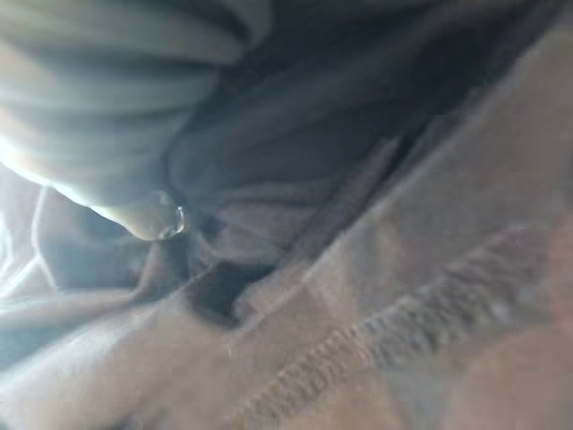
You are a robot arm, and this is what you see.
Along the viewing direction, how far away is the spot at 465,107 in cm? Digits only.
Answer: 7.4
How much distance separates the camera from the spot at 405,323 in cm? Digits only.
Answer: 6.4
For this image, determine the depth of the spot at 303,388. Use cm. Digits only.
Answer: 6.7
I'd like the distance from the camera to the spot at 558,46. Use cm. Digits only.
Answer: 6.6
What's the distance to the spot at 484,26 from the camera position in cm? Digits only.
Answer: 7.8
